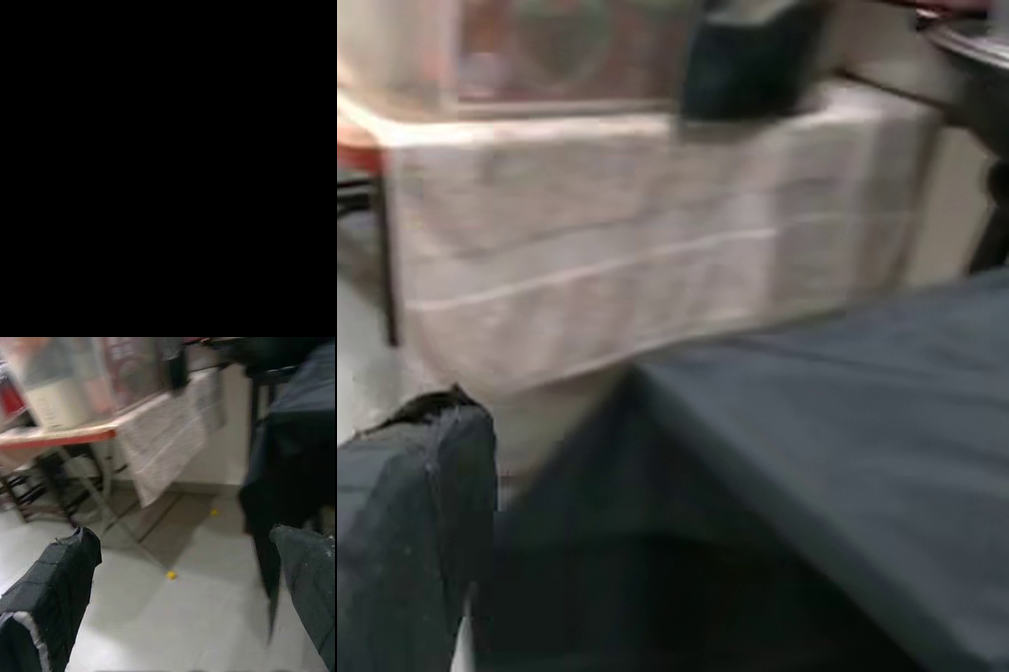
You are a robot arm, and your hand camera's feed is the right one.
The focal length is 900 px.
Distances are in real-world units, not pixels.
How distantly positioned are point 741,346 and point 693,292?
1.805 feet

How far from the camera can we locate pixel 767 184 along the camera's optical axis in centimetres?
92.4

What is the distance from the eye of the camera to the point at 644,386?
14.48 inches

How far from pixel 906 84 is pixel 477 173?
55.1 cm

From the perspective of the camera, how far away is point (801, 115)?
3.031ft

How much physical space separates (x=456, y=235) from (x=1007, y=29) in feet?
1.791

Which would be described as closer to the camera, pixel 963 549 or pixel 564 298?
pixel 963 549

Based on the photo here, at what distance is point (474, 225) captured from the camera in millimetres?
770

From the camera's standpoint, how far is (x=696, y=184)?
884 millimetres

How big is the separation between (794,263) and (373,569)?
0.956 metres

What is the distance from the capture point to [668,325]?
0.951m

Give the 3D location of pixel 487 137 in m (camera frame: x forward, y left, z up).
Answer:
(0.738, 0.152, 0.162)

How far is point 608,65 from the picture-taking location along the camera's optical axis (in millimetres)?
821

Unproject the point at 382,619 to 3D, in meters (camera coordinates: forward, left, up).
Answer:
(0.074, 0.024, -0.023)

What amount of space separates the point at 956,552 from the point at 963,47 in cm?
63.3

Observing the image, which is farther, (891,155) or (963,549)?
(891,155)

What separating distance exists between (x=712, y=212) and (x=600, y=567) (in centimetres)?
55.0

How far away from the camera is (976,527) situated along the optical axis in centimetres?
30.4

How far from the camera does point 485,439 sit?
106 mm

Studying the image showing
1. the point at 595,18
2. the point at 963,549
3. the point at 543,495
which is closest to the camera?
the point at 963,549

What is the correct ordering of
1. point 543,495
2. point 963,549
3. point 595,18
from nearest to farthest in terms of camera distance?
point 963,549
point 543,495
point 595,18

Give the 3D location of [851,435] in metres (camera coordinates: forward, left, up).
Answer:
(0.347, -0.069, -0.038)
